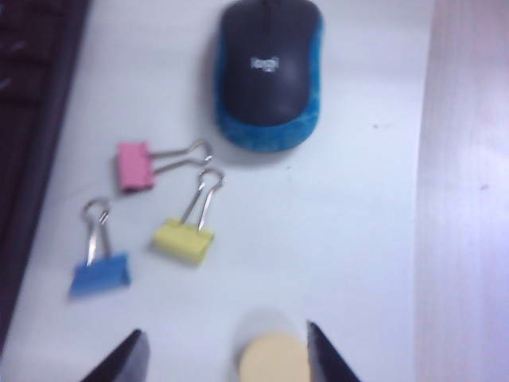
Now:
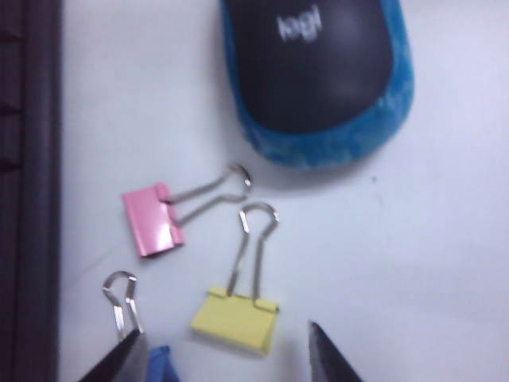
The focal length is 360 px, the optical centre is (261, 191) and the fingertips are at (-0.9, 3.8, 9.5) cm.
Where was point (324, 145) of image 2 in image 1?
[264, 135]
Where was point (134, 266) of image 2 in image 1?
[110, 197]
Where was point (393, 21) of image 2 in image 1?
[313, 78]
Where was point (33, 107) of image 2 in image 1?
[58, 65]
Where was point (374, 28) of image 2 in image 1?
[303, 78]
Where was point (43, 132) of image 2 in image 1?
[60, 85]
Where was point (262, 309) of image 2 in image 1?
[202, 236]
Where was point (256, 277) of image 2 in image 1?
[202, 216]
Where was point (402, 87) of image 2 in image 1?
[311, 113]
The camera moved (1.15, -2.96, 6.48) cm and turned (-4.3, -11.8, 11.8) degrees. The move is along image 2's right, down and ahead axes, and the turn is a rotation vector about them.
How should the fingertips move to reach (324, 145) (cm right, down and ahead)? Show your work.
In image 1: (264, 135)
Lens distortion: small
Corrected for the turn = (264, 135) rotated by (4.3, 11.8, -11.8) degrees = (324, 98)
Shift in y = 98 - 145 = -47 px
Pixels from centre = 98 - 191 = -93 px
Depth = (focal length × move down - pixels from centre × move ahead) / shift = (360 × (-2.96) - (-93) × 6.48) / (-47) = (-1065.6 - (-602.64)) / (-47) = -462.96 / (-47) = 9.9 cm
Right of the camera = (x - centre x) × depth / focal length = (324 - 261) × 9.9 / 360 = 1.7 cm
Down from the camera = (y - centre y) × depth / focal length = (145 - 191) × 9.9 / 360 = -1.3 cm
Offset = (right, down, depth) - fingertips = (1.7, -1.3, 9.9) - (-0.9, 3.8, 9.5) = (2.6, -5.1, 0.4) cm
If I closed now, would that point be between the fingertips? no
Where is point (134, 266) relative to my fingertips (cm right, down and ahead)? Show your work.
In image 1: (110, 197)
Lens distortion: small
Corrected for the turn = (110, 197) rotated by (4.3, 11.8, -11.8) degrees = (192, 192)
Shift in y = 192 - 266 = -74 px
Pixels from centre = 192 - 191 = 1 px
Depth = (focal length × move down - pixels from centre × move ahead) / shift = (360 × (-2.96) - 1 × 6.48) / (-74) = (-1065.6 - 6.48) / (-74) = -1072.08 / (-74) = 14.5 cm
Right of the camera = (x - centre x) × depth / focal length = (134 - 261) × 14.5 / 360 = -5.1 cm
Down from the camera = (y - centre y) × depth / focal length = (266 - 191) × 14.5 / 360 = 3.0 cm
Offset = (right, down, depth) - fingertips = (-5.1, 3.0, 14.5) - (-0.9, 3.8, 9.5) = (-4.2, -0.8, 5.0) cm
If I closed now, would that point be between the fingertips? no
